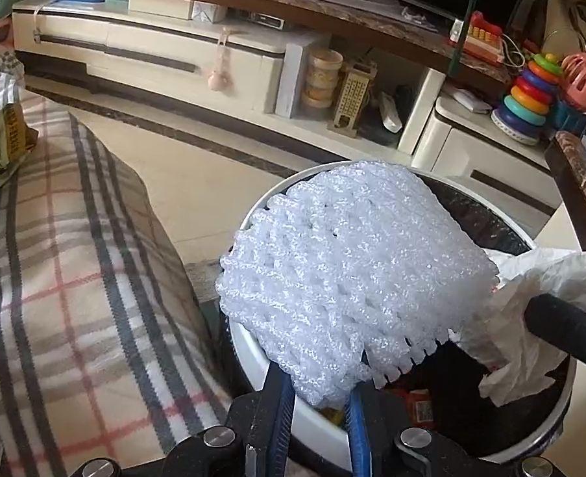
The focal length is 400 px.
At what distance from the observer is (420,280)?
0.109m

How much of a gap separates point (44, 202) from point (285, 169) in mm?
916

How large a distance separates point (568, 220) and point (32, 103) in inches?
32.19

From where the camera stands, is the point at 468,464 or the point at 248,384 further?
the point at 248,384

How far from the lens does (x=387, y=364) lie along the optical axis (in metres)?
0.100

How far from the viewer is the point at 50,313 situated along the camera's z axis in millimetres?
165

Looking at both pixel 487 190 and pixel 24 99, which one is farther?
pixel 487 190

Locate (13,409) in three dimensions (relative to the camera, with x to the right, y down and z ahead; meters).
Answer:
(-0.123, 0.072, 0.131)

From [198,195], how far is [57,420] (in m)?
0.879

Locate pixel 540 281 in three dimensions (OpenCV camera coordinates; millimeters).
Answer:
(106, 17, 148)

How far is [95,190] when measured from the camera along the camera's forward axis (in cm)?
23.5

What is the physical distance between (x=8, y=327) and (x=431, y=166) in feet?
3.295

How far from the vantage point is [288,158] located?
1133 mm

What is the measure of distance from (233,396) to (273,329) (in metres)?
0.089

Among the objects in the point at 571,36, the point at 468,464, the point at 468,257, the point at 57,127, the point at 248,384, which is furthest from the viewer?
the point at 571,36

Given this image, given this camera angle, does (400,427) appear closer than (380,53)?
Yes

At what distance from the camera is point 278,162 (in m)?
1.119

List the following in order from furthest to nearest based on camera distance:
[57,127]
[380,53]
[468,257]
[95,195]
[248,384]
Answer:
[380,53] > [57,127] > [95,195] > [248,384] > [468,257]

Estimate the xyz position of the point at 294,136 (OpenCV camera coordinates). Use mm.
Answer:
(2, -284, 1088)

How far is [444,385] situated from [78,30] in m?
1.413

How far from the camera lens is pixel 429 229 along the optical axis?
121 mm

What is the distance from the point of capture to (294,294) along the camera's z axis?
0.315 ft

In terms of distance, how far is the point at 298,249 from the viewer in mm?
100
